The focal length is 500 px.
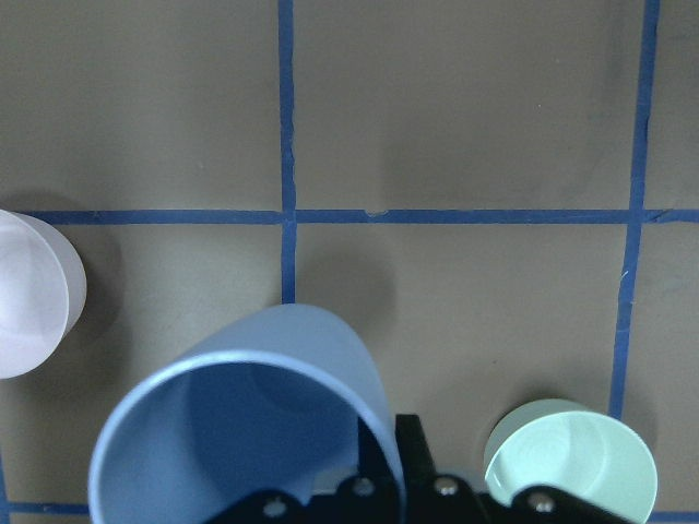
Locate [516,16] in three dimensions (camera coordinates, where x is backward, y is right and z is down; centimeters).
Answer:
(-33.2, 10.6, -16.0)

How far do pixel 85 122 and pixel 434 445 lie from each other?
346 mm

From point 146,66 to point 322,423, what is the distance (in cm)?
26.5

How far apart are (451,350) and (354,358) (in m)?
0.182

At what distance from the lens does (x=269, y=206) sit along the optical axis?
14.10 inches

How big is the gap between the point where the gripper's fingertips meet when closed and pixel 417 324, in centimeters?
21.4

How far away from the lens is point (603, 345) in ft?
1.217

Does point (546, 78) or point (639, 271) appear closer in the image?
point (546, 78)

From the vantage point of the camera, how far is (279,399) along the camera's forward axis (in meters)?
0.243

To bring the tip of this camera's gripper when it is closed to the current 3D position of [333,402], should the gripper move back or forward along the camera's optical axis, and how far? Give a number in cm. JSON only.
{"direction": "forward", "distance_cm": 8.6}

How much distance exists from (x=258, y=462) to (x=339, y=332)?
0.078 metres

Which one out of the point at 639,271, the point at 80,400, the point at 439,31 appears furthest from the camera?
the point at 80,400

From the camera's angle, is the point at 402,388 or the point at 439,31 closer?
the point at 439,31

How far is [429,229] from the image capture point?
35.9cm

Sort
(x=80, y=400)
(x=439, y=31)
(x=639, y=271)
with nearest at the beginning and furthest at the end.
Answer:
(x=439, y=31)
(x=639, y=271)
(x=80, y=400)

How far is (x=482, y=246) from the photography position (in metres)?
0.360

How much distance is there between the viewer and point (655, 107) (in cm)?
34.1

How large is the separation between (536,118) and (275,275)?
212 millimetres

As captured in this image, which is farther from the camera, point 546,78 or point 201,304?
point 201,304

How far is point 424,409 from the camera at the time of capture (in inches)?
15.07

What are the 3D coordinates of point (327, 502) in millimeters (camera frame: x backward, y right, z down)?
(-109, -6, 53)

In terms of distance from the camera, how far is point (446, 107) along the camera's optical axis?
0.344 m

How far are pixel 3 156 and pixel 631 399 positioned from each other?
491 mm

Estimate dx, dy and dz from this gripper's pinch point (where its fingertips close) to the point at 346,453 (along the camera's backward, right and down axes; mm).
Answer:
(-55, -15, 23)

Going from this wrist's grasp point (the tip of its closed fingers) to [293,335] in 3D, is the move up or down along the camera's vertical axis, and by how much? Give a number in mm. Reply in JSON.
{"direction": "up", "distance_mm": 34}

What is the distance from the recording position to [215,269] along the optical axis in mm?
367

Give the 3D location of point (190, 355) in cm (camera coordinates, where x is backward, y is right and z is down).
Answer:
(-13.5, -4.4, 2.6)
